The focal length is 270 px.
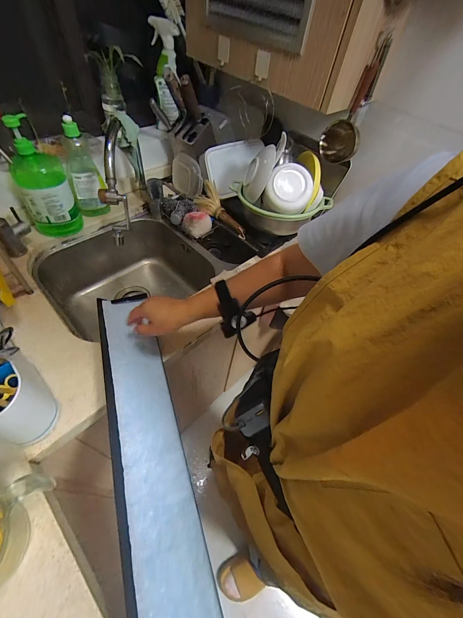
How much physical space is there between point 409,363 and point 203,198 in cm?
76.4

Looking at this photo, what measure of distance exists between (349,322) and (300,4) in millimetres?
660

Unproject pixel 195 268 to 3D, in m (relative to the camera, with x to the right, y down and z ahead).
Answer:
(-0.132, -0.149, 0.967)

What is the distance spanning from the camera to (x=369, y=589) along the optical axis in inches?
8.03

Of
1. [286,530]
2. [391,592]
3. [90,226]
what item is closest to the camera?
[391,592]

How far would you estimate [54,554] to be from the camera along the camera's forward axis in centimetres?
36.3

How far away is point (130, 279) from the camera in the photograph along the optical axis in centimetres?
92.0

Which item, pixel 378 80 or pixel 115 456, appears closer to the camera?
pixel 115 456

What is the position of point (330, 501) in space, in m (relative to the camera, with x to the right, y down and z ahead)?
(0.091, 0.177, 0.245)

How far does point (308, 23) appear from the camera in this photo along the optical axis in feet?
1.809

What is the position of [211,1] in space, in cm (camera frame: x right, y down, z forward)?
(-4.5, -68.0, 58.7)

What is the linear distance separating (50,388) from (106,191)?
16.96 inches

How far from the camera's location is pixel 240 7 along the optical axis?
0.557m

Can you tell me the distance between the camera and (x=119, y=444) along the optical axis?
0.430 meters

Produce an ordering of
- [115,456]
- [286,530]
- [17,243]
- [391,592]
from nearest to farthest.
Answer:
[391,592] → [286,530] → [115,456] → [17,243]

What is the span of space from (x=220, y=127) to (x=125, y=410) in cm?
82.2

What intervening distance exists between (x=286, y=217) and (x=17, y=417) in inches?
26.61

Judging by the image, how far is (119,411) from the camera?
464 mm

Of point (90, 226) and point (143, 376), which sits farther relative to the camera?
point (90, 226)

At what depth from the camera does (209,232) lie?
2.668ft

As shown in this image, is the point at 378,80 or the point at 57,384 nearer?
the point at 57,384

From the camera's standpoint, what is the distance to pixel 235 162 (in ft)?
2.710

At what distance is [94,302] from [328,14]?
2.992 feet
